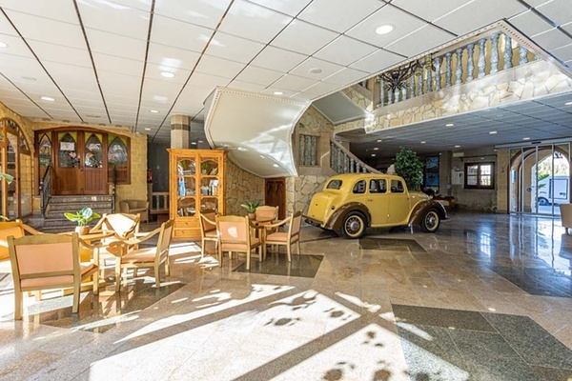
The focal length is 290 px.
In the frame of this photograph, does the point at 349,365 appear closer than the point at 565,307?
Yes

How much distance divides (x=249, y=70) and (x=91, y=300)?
3.62 meters

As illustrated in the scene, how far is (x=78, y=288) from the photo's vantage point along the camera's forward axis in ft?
9.31

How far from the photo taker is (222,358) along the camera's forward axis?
212 cm

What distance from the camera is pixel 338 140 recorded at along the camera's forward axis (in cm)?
1019

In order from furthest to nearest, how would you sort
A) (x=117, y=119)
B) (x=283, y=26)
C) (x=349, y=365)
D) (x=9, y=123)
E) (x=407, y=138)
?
(x=407, y=138) → (x=117, y=119) → (x=9, y=123) → (x=283, y=26) → (x=349, y=365)

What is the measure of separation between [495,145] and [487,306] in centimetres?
1126

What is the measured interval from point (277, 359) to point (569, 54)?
472 centimetres

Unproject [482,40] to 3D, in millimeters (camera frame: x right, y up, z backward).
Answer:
(4149, 3164, -6148)

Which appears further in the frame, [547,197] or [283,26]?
[547,197]

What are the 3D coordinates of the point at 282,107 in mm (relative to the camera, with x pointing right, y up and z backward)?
(-70, 1748, -6113)

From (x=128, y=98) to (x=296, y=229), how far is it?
14.2 feet

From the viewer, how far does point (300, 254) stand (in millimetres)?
5246

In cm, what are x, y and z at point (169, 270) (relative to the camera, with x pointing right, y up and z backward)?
(-167, -114, -418)

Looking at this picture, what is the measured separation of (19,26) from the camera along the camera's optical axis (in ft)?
10.2

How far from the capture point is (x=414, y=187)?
8258mm

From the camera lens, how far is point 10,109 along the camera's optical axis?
680 cm

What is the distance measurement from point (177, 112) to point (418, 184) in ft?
22.0

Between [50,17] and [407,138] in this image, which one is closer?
[50,17]

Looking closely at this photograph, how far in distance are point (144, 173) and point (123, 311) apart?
8.14 m

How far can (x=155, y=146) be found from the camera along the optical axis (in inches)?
516

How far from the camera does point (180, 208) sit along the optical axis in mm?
6887

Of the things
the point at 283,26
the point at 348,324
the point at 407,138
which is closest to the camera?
the point at 348,324
